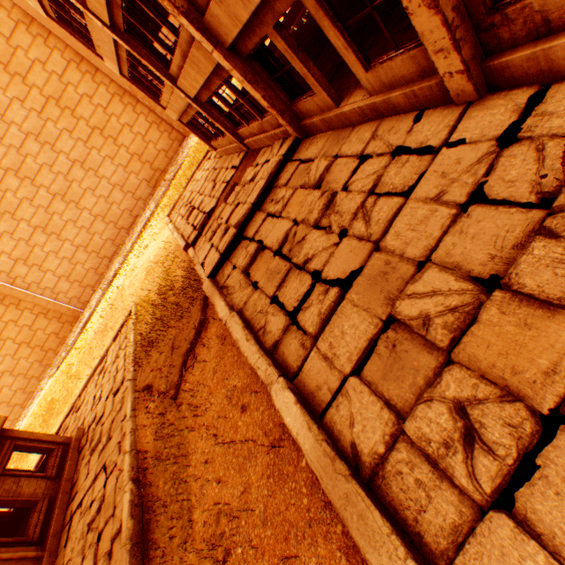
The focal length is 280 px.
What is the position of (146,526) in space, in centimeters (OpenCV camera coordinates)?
(-289, 520, 602)

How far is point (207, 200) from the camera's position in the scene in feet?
45.1

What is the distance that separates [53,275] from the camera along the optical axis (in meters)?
31.6

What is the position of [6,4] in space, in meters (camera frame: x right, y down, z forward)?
(-23.54, -23.69, 24.11)

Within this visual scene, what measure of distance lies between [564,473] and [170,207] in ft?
79.9

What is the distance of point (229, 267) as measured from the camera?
7996mm

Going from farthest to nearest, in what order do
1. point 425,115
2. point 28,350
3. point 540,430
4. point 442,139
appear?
point 28,350 > point 425,115 > point 442,139 > point 540,430

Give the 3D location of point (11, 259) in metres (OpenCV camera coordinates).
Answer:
(-28.39, -2.36, 29.64)

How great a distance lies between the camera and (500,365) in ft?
7.97

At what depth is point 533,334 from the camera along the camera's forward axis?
2357mm

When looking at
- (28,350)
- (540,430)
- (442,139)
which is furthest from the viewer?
(28,350)

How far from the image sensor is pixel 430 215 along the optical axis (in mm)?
3654

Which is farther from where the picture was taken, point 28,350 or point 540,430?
point 28,350

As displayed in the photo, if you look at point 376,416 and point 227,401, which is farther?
point 227,401

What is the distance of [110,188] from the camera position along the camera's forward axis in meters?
31.3

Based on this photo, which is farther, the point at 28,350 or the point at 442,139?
the point at 28,350

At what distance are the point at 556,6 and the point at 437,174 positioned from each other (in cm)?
178

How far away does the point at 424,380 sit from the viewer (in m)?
2.87

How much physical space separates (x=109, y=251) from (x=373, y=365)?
37.0m

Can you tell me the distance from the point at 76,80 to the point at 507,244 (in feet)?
126

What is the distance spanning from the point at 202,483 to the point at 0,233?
36.6 m

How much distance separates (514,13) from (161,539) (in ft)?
33.1

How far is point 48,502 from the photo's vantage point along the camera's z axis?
35.0 feet
